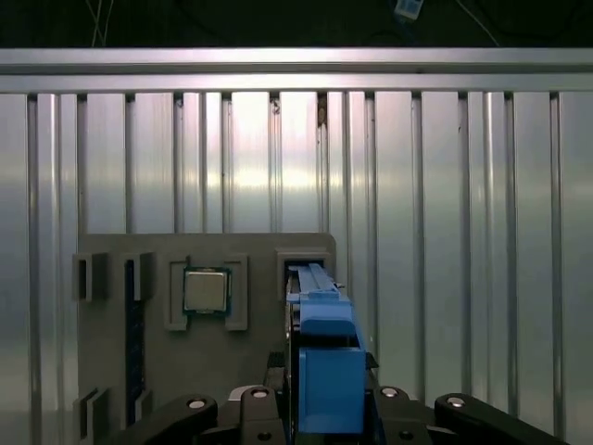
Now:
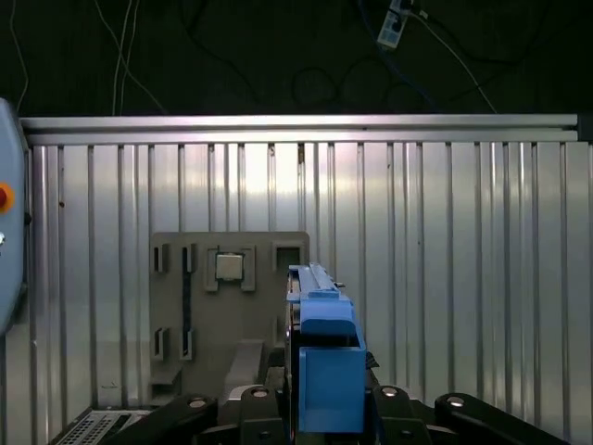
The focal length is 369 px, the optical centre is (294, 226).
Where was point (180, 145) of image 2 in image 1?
[128, 94]
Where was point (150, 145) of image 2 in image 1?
[80, 94]
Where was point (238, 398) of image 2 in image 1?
on the gripper
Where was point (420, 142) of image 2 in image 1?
[509, 92]
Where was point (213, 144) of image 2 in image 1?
[182, 93]
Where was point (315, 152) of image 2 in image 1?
[344, 107]
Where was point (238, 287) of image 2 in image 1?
[220, 324]
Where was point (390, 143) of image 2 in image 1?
[462, 93]
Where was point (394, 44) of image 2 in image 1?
[414, 14]
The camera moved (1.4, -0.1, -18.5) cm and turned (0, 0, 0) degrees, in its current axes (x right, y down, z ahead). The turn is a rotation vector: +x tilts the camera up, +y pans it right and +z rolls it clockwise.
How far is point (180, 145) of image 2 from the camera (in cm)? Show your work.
Match in image 1: (128, 94)
Lens distortion: small
Corrected for the turn = (128, 94) rotated by (0, 0, 0) degrees = (128, 94)
Parallax in x = 128 - 180 = -52 px
Pixels from centre = 128 - 294 = -166 px
Depth = (focal length * move right - pixels from centre * move ahead) / parallax = (369 * 1.4 - (-166) * (-18.5)) / (-52) = (516.6 - 3071) / (-52) = -2554.4 / (-52) = 49.1 cm
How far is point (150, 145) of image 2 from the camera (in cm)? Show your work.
Match in image 1: (80, 94)
Lens distortion: small
Corrected for the turn = (80, 94) rotated by (0, 0, 0) degrees = (80, 94)
Parallax in x = 80 - 150 = -70 px
Pixels from centre = 80 - 294 = -214 px
Depth = (focal length * move right - pixels from centre * move ahead) / parallax = (369 * 1.4 - (-214) * (-18.5)) / (-70) = (516.6 - 3959) / (-70) = -3442.4 / (-70) = 49.2 cm
